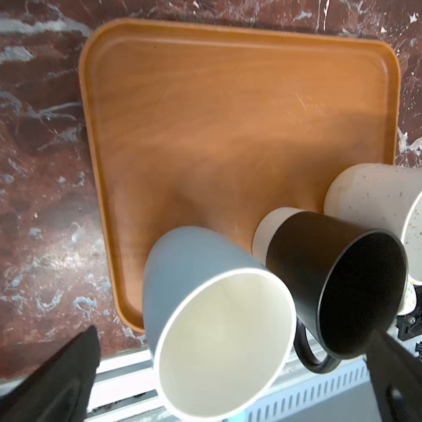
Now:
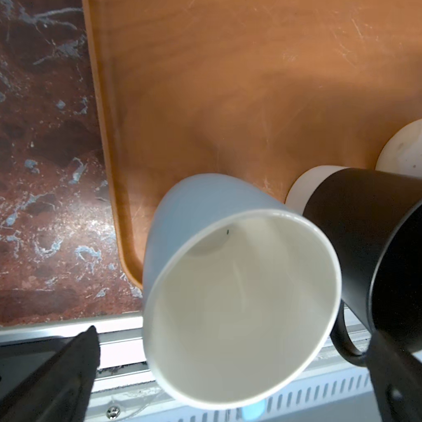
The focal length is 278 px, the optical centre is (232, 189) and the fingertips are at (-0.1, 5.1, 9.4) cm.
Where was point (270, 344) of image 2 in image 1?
[246, 366]
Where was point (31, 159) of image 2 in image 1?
[35, 228]
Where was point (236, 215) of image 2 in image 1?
[217, 277]
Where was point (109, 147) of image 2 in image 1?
[104, 212]
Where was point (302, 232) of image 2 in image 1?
[264, 282]
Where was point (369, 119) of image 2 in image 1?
[316, 167]
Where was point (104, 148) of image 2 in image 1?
[100, 213]
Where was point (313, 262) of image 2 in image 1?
[274, 300]
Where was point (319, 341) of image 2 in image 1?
[282, 361]
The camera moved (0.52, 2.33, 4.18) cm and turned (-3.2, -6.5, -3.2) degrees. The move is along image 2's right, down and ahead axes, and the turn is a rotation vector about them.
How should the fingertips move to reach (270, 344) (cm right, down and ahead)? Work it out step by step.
In image 1: (246, 366)
Lens distortion: small
Corrected for the turn = (246, 366) rotated by (3.2, 6.5, 3.2) degrees = (268, 348)
Disparity in y = 348 - 344 = 4 px, too small to triangulate
Estimated depth ≈ 13.3 cm
Right of the camera ≈ 1.8 cm
Down from the camera ≈ 7.0 cm
From the fingertips = (right, down, depth) - fingertips = (1.8, 7.0, 13.3) - (-0.1, 5.1, 9.4) = (1.9, 1.9, 3.9) cm
Between the fingers? no
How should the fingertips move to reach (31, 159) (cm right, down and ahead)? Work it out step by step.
In image 1: (35, 228)
Lens distortion: small
Corrected for the turn = (35, 228) rotated by (3.2, 6.5, 3.2) degrees = (79, 201)
Disparity in x = 79 - 31 = 48 px
Pixels from centre = 79 - 232 = -153 px
Depth = (focal length · move right - pixels from centre · move ahead) / disparity = (278 · 0.52 - (-153) · 4.18) / 48 = (144.56 - (-639.54)) / 48 = 784.1 / 48 = 16.3 cm
Right of the camera ≈ -11.7 cm
Down from the camera ≈ -1.6 cm
From the fingertips = (right, down, depth) - fingertips = (-11.7, -1.6, 16.3) - (-0.1, 5.1, 9.4) = (-11.6, -6.7, 6.9) cm
Between the fingers? no
